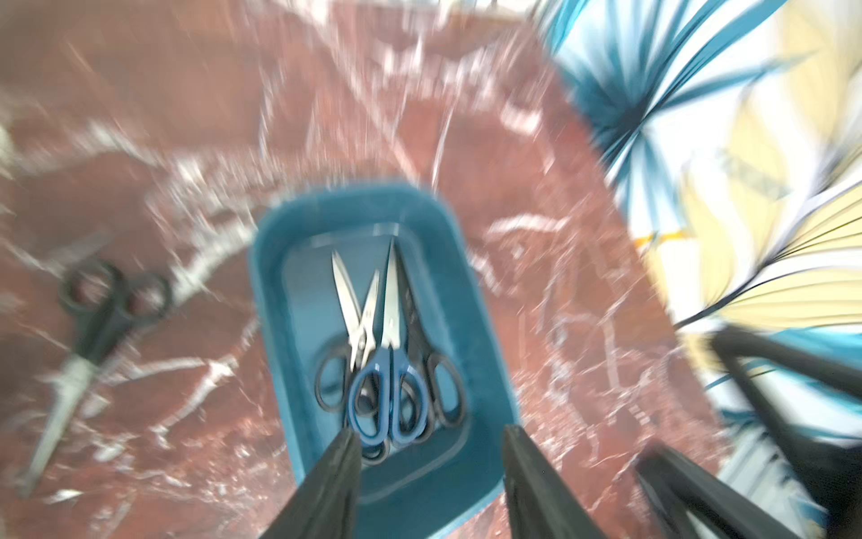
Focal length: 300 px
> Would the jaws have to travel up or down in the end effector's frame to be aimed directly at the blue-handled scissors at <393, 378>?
down
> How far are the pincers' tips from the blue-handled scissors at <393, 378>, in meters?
roughly 0.165 m
